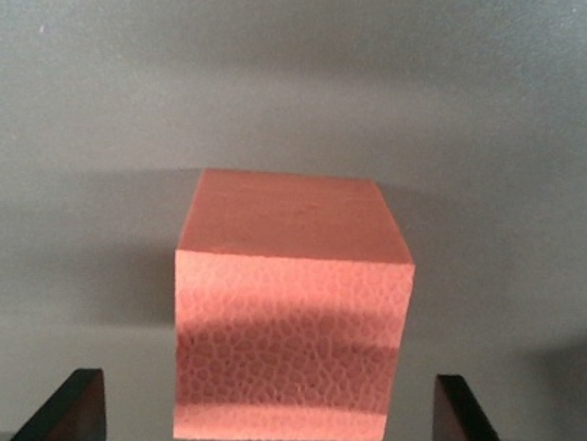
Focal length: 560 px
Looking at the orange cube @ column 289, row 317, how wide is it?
59 millimetres
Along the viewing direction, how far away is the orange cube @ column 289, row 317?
144 millimetres
